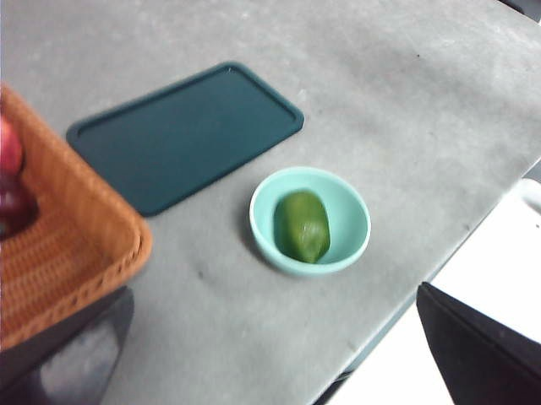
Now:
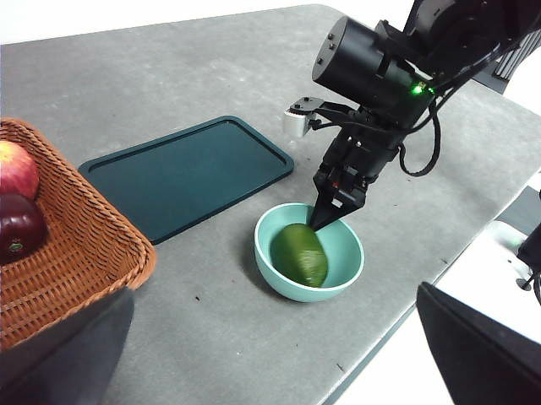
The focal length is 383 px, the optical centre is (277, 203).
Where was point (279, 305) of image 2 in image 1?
[286, 281]
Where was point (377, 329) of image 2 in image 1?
[391, 305]
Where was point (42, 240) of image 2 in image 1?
[31, 217]
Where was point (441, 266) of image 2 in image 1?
[463, 232]
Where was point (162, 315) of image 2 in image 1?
[164, 295]
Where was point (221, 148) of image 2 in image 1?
[222, 101]
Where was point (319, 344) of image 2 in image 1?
[329, 322]
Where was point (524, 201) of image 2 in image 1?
out of view
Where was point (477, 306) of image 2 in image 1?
[499, 276]
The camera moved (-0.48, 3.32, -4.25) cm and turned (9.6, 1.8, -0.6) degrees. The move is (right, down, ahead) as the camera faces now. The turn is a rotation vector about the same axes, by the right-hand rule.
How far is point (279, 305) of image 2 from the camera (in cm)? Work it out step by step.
Match in image 1: (286, 281)
Lens distortion: small
With the camera's turn undone = (286, 281) rotated by (-9.6, -1.8, 0.6) degrees = (273, 351)
Parallax in y = 351 - 305 = 46 px
Pixels from centre = 351 - 203 = 148 px
Depth = (focal length * move down - pixels from centre * move ahead) / parallax = (383 * 3.32 - 148 * (-4.25)) / 46 = (1271.56 - (-629)) / 46 = 1900.56 / 46 = 41.3 cm
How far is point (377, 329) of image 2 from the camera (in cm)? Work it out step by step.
Match in image 1: (391, 305)
Lens distortion: small
With the camera's turn undone = (391, 305) rotated by (-9.6, -1.8, 0.6) degrees = (383, 378)
Parallax in y = 378 - 329 = 49 px
Pixels from centre = 378 - 203 = 175 px
Depth = (focal length * move down - pixels from centre * move ahead) / parallax = (383 * 3.32 - 175 * (-4.25)) / 49 = (1271.56 - (-743.75)) / 49 = 2015.31 / 49 = 41.1 cm
